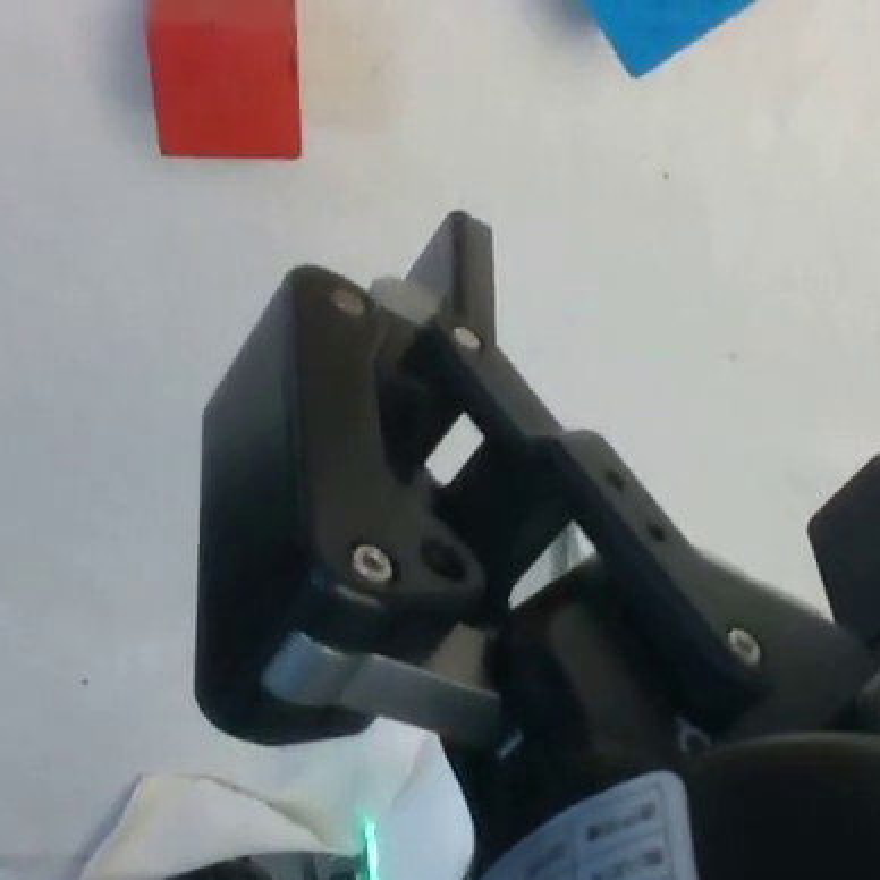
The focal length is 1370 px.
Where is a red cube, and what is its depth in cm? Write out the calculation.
Location: (225, 55)
Opposite edges: (153, 79), (298, 79)
Size in the image = 298 − 153 = 145 px
True size ≈ 4.8 cm
Depth = focal length × true size ÷ size in the image = 1370 × 4.8 ÷ 145 = 45.4 cm
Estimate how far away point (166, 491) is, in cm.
66.3
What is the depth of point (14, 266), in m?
0.569
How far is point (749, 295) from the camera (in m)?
0.615
